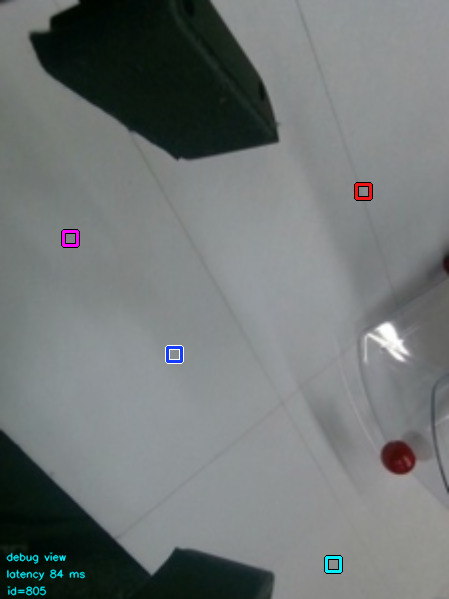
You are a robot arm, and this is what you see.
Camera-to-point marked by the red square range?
21.3 centimetres
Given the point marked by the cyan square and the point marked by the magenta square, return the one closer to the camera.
the point marked by the magenta square
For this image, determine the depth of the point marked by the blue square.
18.4 centimetres
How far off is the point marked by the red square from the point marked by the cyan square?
23.8 centimetres
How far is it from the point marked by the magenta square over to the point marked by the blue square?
6.7 centimetres
